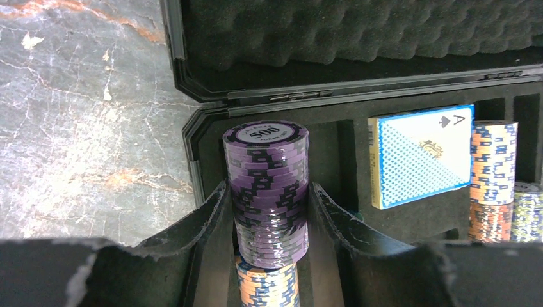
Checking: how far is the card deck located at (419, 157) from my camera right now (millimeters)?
roughly 199 millimetres

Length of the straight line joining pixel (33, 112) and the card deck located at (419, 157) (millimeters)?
roughly 255 millimetres

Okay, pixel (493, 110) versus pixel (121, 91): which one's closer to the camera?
pixel (121, 91)

